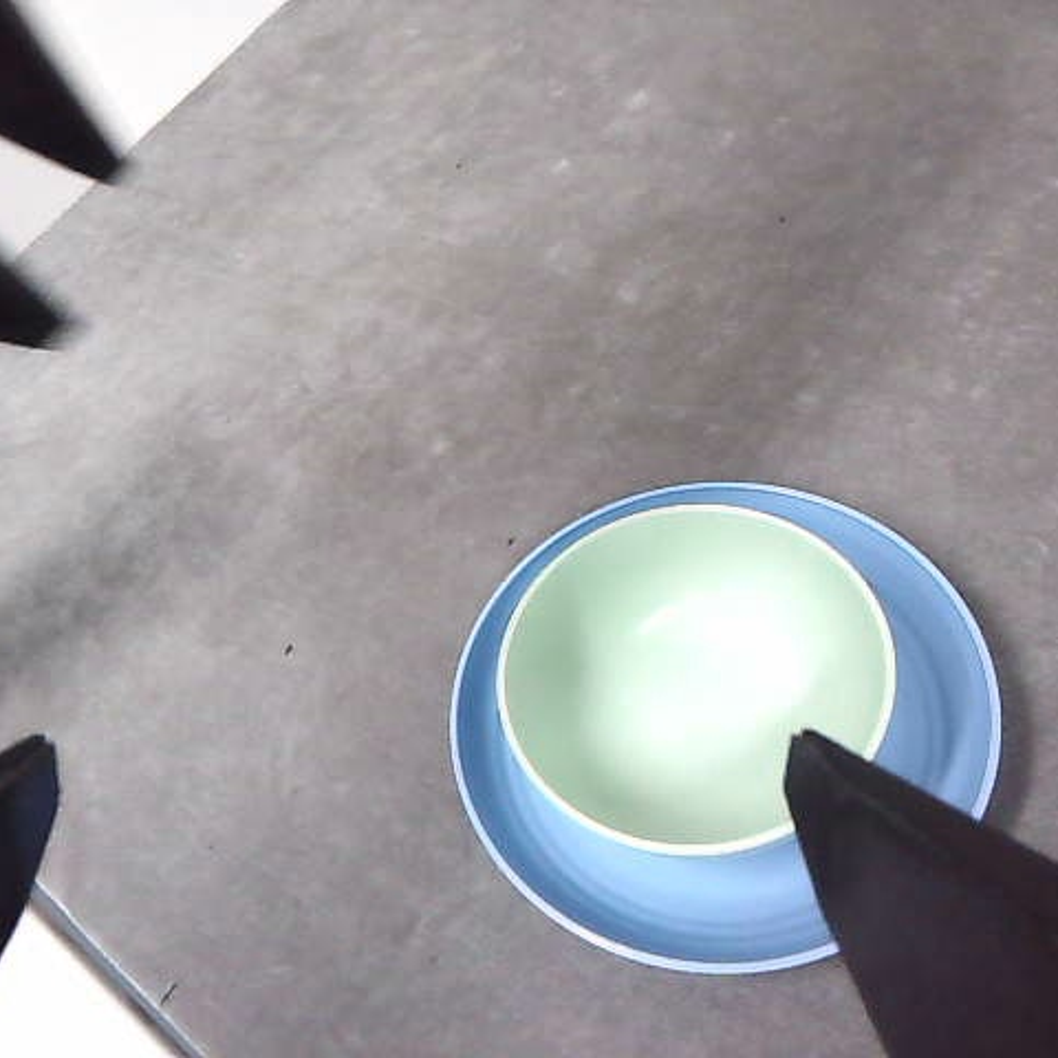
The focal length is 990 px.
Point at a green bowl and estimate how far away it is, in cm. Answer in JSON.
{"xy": [695, 633], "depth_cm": 41.8}
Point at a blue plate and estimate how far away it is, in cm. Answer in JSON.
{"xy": [739, 913], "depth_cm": 34.8}
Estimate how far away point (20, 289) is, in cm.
18.6
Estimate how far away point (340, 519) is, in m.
0.53
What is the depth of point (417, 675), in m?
0.45
